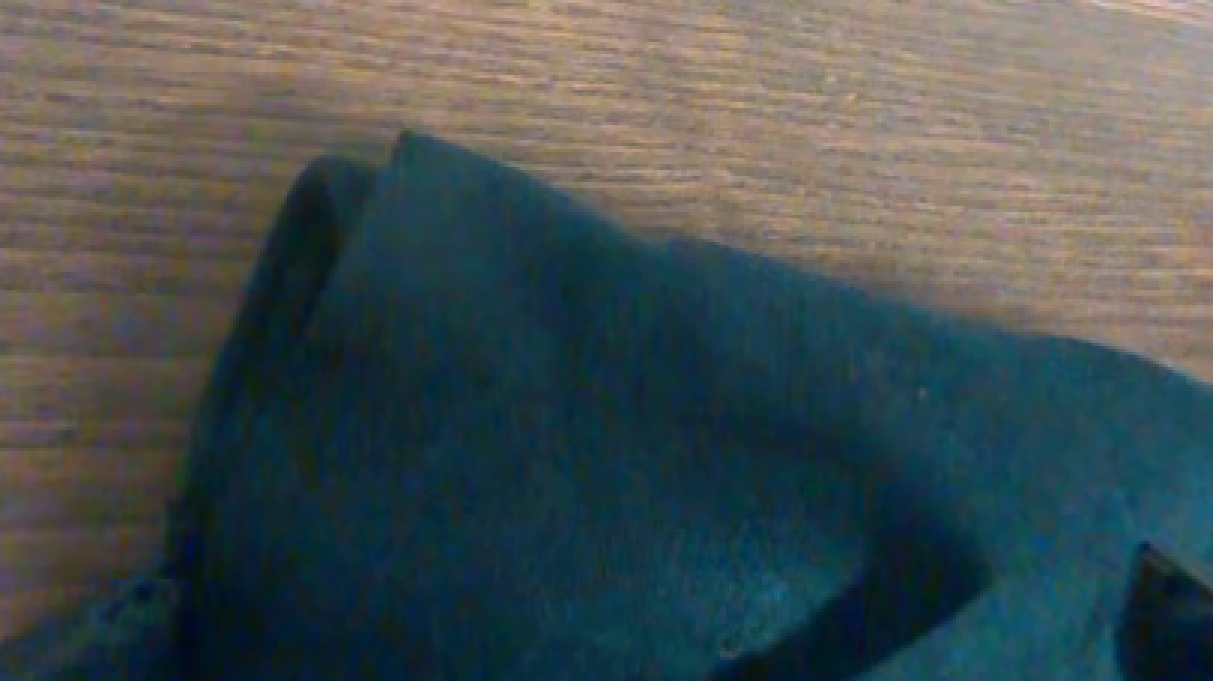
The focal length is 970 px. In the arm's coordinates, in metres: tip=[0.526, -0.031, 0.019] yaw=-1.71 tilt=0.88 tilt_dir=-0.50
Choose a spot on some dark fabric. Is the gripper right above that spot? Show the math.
Dark fabric: at (661, 521)
Spot straight below the gripper: (605, 603)
Error right in the picture ≈ 0.007 m
Error up in the picture ≈ 0.010 m
Picture right, in the arm's axes = (cos(yaw), sin(yaw)) = (cos(-1.71), sin(-1.71)) = (-0.139, -0.990)
Picture up, in the arm's axes = (-sin(yaw), cos(yaw)) = (0.990, -0.139)
Move = error right × picture right + error up × picture up = 0.007 × (-0.139, -0.990) + 0.010 × (0.990, -0.139) = (0.009, -0.008) m
Goal = tip + move = (0.526, -0.031) + (0.009, -0.008) = (0.535, -0.039) m
Distance to move = √(0.009² + (-0.008)²) = 0.012 m
Lined up (within 0.02 m)? 0.012 < 0.02, so yes
